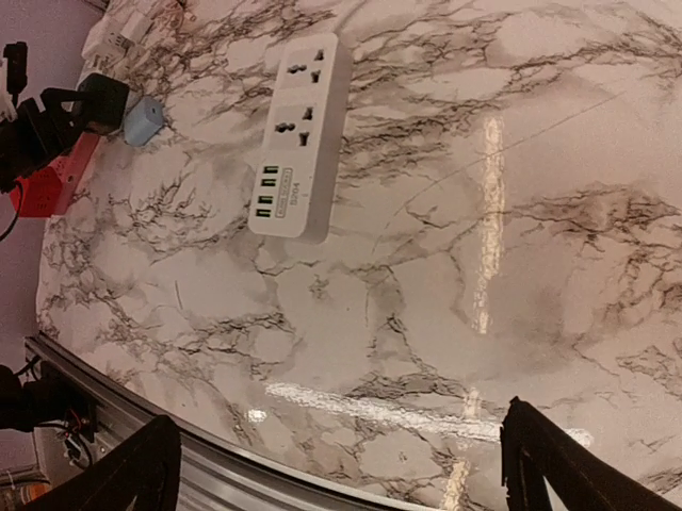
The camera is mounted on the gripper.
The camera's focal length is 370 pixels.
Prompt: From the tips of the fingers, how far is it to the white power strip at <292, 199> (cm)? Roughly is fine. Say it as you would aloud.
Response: seventeen centimetres

